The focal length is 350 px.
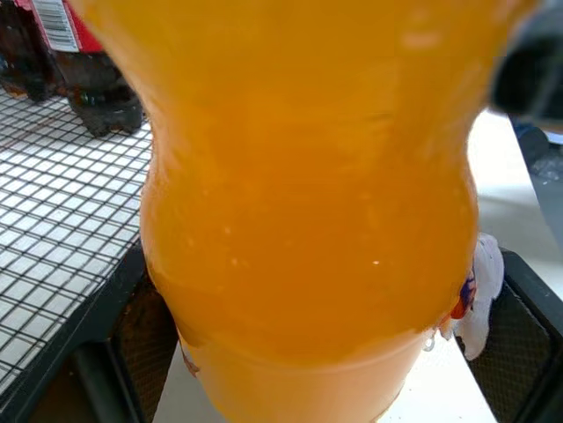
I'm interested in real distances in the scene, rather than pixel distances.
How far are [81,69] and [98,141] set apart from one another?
0.06 m

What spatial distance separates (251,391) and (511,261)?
0.06 metres

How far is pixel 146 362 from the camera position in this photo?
66 millimetres

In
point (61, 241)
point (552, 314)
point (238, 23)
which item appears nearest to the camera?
point (238, 23)

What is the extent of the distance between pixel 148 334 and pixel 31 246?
167mm

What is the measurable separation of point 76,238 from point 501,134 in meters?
0.33

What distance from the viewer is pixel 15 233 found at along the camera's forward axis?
0.647 ft

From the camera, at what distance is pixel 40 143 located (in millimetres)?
266

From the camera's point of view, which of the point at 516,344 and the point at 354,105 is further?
the point at 516,344

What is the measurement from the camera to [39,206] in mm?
214

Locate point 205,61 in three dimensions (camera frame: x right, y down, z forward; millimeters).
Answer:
(-9, -18, 42)

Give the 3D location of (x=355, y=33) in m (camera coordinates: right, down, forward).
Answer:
(0.009, -0.020, 0.039)

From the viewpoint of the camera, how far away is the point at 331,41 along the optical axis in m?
0.04

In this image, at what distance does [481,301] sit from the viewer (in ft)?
0.23

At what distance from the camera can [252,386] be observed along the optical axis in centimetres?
6.7

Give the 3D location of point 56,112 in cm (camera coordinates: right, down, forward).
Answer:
(-19.6, -8.8, 30.1)

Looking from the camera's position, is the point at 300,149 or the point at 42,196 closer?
the point at 300,149

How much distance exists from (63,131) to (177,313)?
280 millimetres

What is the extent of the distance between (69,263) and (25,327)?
3.7cm

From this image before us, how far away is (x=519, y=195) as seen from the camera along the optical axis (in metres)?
0.23

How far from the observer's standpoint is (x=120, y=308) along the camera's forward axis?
60 millimetres

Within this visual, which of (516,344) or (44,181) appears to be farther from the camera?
(44,181)

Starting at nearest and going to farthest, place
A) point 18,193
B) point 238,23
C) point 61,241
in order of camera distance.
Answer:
point 238,23 < point 61,241 < point 18,193
